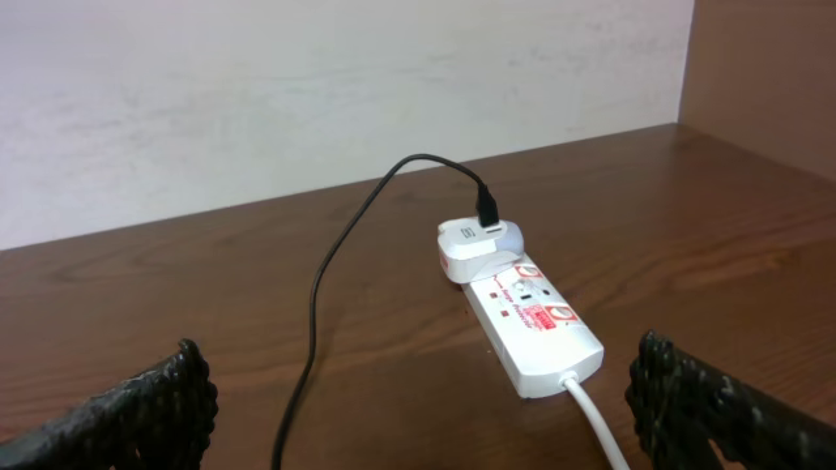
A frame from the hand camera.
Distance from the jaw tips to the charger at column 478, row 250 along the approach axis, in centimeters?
23.4 centimeters.
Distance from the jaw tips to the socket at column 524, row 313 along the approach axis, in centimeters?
18.5 centimeters.
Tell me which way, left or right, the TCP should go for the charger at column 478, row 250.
Right.
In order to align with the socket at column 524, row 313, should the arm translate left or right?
Right.
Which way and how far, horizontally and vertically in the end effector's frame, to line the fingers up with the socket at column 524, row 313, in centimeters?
Right by 7.9 centimeters, down by 11.1 centimeters.
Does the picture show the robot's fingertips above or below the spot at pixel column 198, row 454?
Above.
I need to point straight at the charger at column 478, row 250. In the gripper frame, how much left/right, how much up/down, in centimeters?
Right by 5.0 centimeters, down by 8.3 centimeters.
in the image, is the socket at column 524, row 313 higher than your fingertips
Yes.
